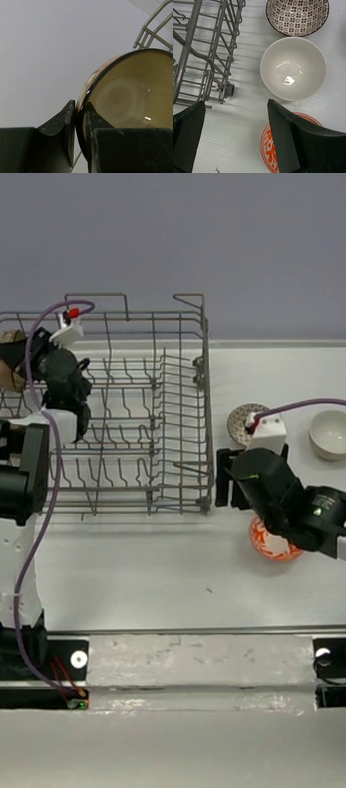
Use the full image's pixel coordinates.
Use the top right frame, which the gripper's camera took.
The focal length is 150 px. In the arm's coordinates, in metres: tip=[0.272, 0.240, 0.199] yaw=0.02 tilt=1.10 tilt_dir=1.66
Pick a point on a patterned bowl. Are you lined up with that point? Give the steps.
Patterned bowl: at (296, 13)
Spot straight below the gripper: (250, 111)
Offset right in the image ≈ 0.110 m
Offset up in the image ≈ 0.211 m
Image right, in the arm's axes = (cos(yaw), sin(yaw)) = (cos(0.02), sin(0.02)) = (1.000, 0.020)
Image up, in the arm's axes = (-sin(yaw), cos(yaw)) = (-0.020, 1.000)
Move = offset right · image right + offset up · image up = 0.110 · (1.000, 0.020) + 0.211 · (-0.020, 1.000) = (0.106, 0.213) m
Goal = tip + move = (0.272, 0.240) + (0.106, 0.213) = (0.378, 0.453) m
Distance to move = √(0.106² + 0.213²) = 0.238 m
Lined up (within 0.02 m)? 0.238 ≥ 0.02, so no
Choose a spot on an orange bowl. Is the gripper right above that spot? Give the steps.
Orange bowl: at (269, 148)
Spot straight below the gripper: (250, 111)
Offset right in the image ≈ 0.035 m
Offset up in the image ≈ -0.068 m
Image right, in the arm's axes = (cos(yaw), sin(yaw)) = (cos(0.02), sin(0.02)) = (1.000, 0.020)
Image up, in the arm's axes = (-sin(yaw), cos(yaw)) = (-0.020, 1.000)
Move = offset right · image right + offset up · image up = 0.035 · (1.000, 0.020) + (-0.068) · (-0.020, 1.000) = (0.036, -0.067) m
Goal = tip + move = (0.272, 0.240) + (0.036, -0.067) = (0.308, 0.173) m
Distance to move = √(0.036² + (-0.067)²) = 0.076 m
Lined up (within 0.02 m)? 0.076 ≥ 0.02, so no
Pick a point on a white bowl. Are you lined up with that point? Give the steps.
White bowl: at (293, 68)
Spot straight below the gripper: (250, 111)
Offset right in the image ≈ 0.092 m
Offset up in the image ≈ 0.085 m
Image right, in the arm's axes = (cos(yaw), sin(yaw)) = (cos(0.02), sin(0.02)) = (1.000, 0.020)
Image up, in the arm's axes = (-sin(yaw), cos(yaw)) = (-0.020, 1.000)
Move = offset right · image right + offset up · image up = 0.092 · (1.000, 0.020) + 0.085 · (-0.020, 1.000) = (0.090, 0.087) m
Goal = tip + move = (0.272, 0.240) + (0.090, 0.087) = (0.362, 0.327) m
Distance to move = √(0.090² + 0.087²) = 0.125 m
Lined up (within 0.02 m)? 0.125 ≥ 0.02, so no
